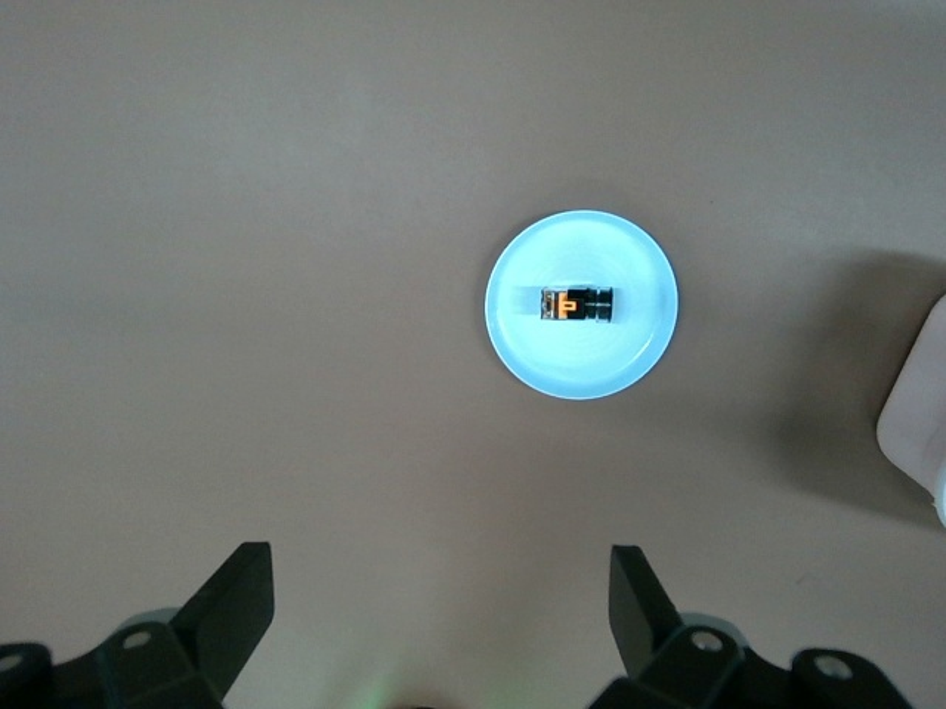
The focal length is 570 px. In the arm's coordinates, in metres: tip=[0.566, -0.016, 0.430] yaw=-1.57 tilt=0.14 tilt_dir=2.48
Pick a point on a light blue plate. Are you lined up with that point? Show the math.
Light blue plate: pixel (580, 358)
Where the gripper would land: (503, 340)
Gap right in the image ~ 0.078 m
Gap up in the image ~ -0.021 m
Image right, in the arm's axes = (cos(yaw), sin(yaw)) = (cos(-1.57), sin(-1.57)) = (0.001, -1.000)
Image up, in the arm's axes = (-sin(yaw), cos(yaw)) = (1.000, 0.001)
Move = gap right * image right + gap up * image up = 0.078 * (0.001, -1.000) + (-0.021) * (1.000, 0.001) = (-0.021, -0.078) m
Target = tip + move = (0.566, -0.016) + (-0.021, -0.078) = (0.545, -0.094) m
Distance to move = sqrt((-0.021)**2 + (-0.078)**2) = 0.081 m
Lined up (within 0.02 m)? 0.081 >= 0.02, so no
